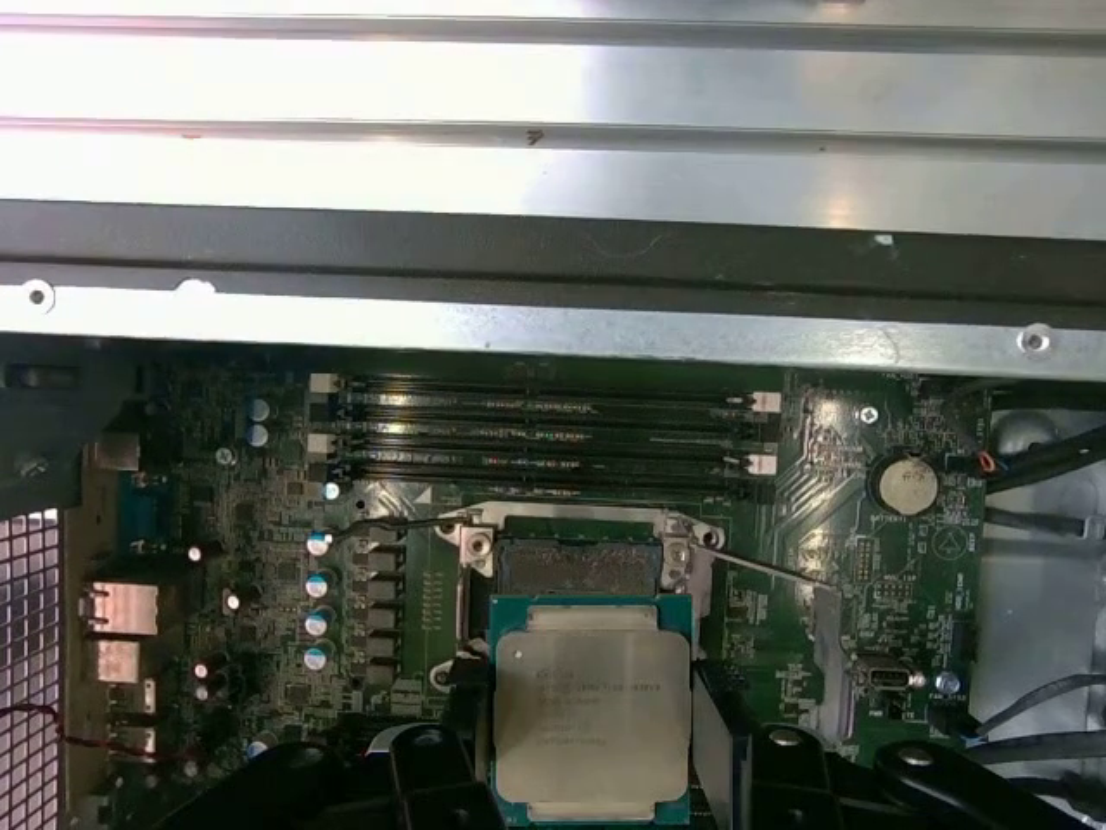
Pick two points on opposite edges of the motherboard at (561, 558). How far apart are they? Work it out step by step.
Real size ≈ 29.3 cm
Edges: (139, 579), (980, 539)
Apparent size = √((980 − 139)² + (579 − 539)²) = 842 px
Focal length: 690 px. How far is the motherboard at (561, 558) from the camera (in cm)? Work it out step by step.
Depth = focal length × real size / apparent size = 690 × 29.3 / 842 = 24.0 cm
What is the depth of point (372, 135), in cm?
27.1
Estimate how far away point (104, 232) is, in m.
0.094
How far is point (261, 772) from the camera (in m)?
0.093
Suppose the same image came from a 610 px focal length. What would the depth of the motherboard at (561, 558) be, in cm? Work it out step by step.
Depth = focal length × real size / apparent size = 610 × 29.3 / 842 = 21.2 cm
